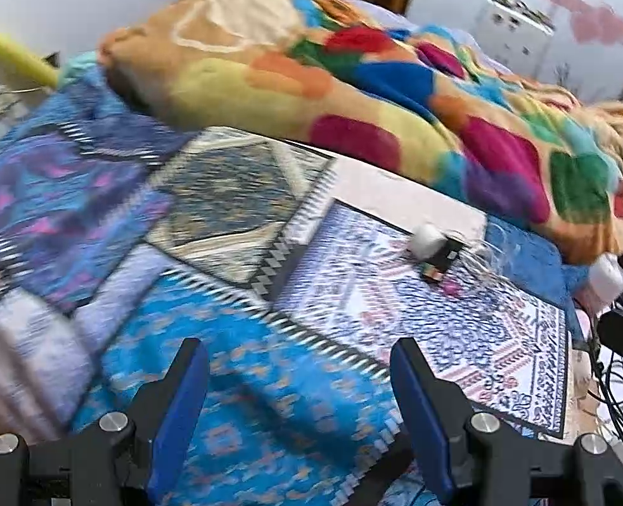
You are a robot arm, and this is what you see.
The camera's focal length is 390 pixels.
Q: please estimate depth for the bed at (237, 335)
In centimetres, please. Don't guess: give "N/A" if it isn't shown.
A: 32.6 centimetres.
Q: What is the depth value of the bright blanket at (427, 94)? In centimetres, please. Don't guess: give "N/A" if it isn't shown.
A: 58.2 centimetres.
